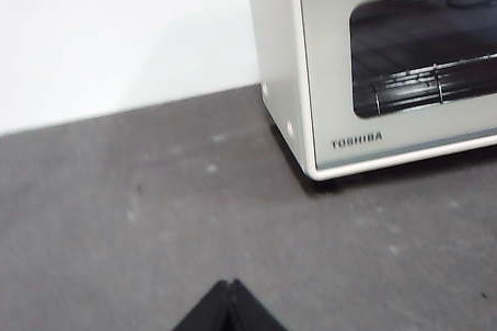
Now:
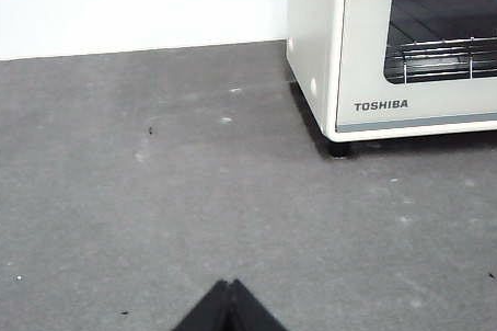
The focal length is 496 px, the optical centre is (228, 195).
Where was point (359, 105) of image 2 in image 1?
[335, 143]
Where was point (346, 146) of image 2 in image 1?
[330, 181]
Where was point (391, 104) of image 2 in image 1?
[366, 138]
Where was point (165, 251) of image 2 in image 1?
[162, 309]
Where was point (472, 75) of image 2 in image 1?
[442, 97]
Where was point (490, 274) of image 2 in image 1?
[483, 294]
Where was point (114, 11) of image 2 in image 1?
[95, 77]
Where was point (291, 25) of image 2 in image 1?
[263, 72]
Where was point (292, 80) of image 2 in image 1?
[271, 122]
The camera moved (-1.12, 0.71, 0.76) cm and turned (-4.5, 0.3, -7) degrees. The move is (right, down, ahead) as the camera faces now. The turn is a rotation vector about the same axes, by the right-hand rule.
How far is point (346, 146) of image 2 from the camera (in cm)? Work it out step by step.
Match in image 1: (330, 181)
Lens distortion: small
Corrected for the turn = (330, 181) rotated by (4.5, -0.3, 7) degrees = (331, 154)
Disparity in x = 331 - 346 = -15 px
Pixels from centre = 331 - 228 = 103 px
Depth = (focal length × move right - pixels from centre × move ahead) / disparity = (496 × (-1.12) - 103 × 0.76) / (-15) = (-555.52 - 78.28) / (-15) = -633.8 / (-15) = 42.3 cm
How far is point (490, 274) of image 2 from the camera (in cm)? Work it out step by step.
Match in image 1: (483, 294)
Lens distortion: small
Corrected for the turn = (483, 294) rotated by (4.5, -0.3, 7) degrees = (465, 283)
Disparity in x = 465 - 490 = -25 px
Pixels from centre = 465 - 228 = 237 px
Depth = (focal length × move right - pixels from centre × move ahead) / disparity = (496 × (-1.12) - 237 × 0.76) / (-25) = (-555.52 - 180.12) / (-25) = -735.64 / (-25) = 29.4 cm
